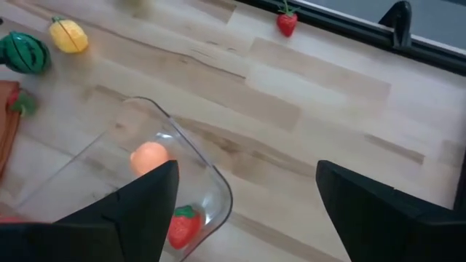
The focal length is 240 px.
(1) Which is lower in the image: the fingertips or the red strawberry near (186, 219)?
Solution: the red strawberry near (186, 219)
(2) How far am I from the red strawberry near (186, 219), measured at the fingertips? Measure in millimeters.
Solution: approximately 213 mm
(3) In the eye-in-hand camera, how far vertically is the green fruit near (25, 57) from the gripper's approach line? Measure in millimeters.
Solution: 36 mm up
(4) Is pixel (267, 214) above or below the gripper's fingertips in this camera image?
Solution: below
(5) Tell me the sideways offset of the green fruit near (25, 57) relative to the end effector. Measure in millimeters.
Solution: 323 mm to the left
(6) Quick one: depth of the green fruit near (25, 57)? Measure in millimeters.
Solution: approximately 351 mm
